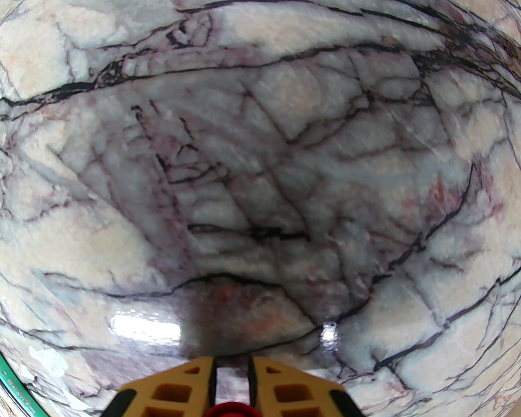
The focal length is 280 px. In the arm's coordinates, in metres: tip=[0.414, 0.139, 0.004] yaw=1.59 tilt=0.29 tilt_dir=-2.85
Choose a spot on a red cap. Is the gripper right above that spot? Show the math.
Red cap: at (232, 409)
Going straight down, the gripper lands at: (241, 347)
Gap right in the picture ≈ 0.000 m
Gap up in the picture ≈ 0.001 m
Picture right, in the arm's axes = (cos(yaw), sin(yaw)) = (cos(1.59), sin(1.59)) = (-0.019, 1.000)
Picture up, in the arm's axes = (-sin(yaw), cos(yaw)) = (-1.000, -0.019)
Move = gap right × picture right + gap up × picture up = 0.000 × (-0.019, 1.000) + 0.001 × (-1.000, -0.019) = (-0.001, 0.000) m
Target = tip + move = (0.414, 0.139) + (-0.001, 0.000) = (0.413, 0.139) m
Length of the move = √((-0.001)² + 0.000²) = 0.001 m
Lined up (within 0.02 m)? 0.001 < 0.02, so yes
